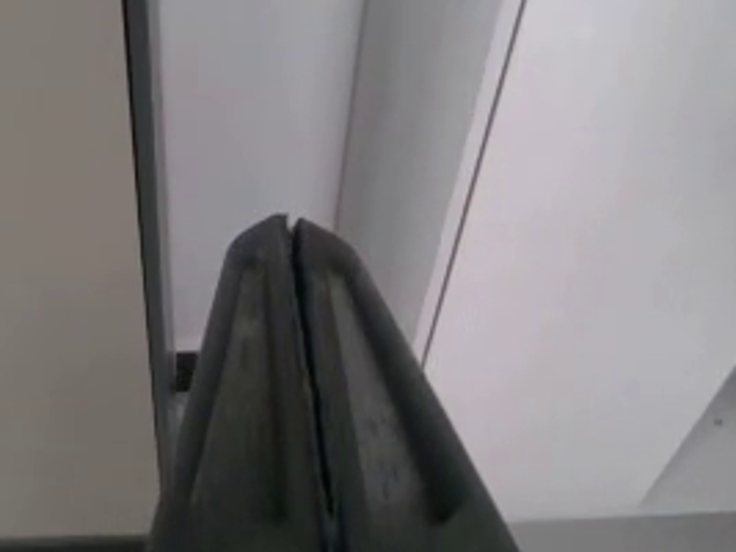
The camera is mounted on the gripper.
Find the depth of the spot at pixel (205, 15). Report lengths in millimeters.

~666 mm

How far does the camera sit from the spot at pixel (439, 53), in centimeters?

~51.3 cm

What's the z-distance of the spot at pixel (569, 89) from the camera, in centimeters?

~46.1 cm

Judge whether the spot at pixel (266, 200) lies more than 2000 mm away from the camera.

no

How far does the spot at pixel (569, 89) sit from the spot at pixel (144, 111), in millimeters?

~208 mm

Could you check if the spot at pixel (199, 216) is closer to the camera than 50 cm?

no

